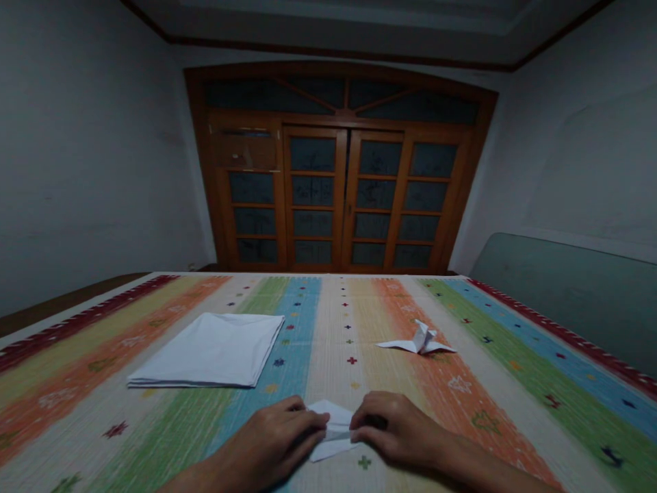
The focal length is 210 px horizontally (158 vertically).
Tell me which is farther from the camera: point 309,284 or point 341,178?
point 341,178

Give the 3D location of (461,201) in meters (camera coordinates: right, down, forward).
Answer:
(1.436, -0.639, 2.157)

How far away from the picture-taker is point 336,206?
86.67 inches

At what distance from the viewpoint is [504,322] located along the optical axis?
22.99 inches

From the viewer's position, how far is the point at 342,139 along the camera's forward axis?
188.0 centimetres

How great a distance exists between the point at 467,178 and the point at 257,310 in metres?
2.43

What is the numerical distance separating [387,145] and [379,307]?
1981mm

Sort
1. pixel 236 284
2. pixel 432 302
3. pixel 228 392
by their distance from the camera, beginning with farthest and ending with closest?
pixel 236 284, pixel 432 302, pixel 228 392

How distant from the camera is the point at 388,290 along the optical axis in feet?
2.53

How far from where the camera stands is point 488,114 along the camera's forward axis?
1834mm

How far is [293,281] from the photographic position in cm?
85.7

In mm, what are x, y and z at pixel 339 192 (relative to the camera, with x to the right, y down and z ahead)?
(117, -711, 2134)

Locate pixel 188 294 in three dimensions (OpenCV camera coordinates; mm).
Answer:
(-455, 213, 750)

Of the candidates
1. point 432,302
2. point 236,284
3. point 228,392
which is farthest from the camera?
point 236,284

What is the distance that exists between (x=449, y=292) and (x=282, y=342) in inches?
24.66

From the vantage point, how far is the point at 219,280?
2.821ft

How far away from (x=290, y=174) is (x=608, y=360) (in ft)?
7.58

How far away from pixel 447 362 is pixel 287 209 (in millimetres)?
2170

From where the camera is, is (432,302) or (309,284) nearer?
(432,302)

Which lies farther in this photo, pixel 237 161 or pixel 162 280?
pixel 237 161

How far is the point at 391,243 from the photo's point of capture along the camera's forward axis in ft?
7.76

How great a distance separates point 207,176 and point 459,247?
2759mm

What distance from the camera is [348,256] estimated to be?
8.055 ft
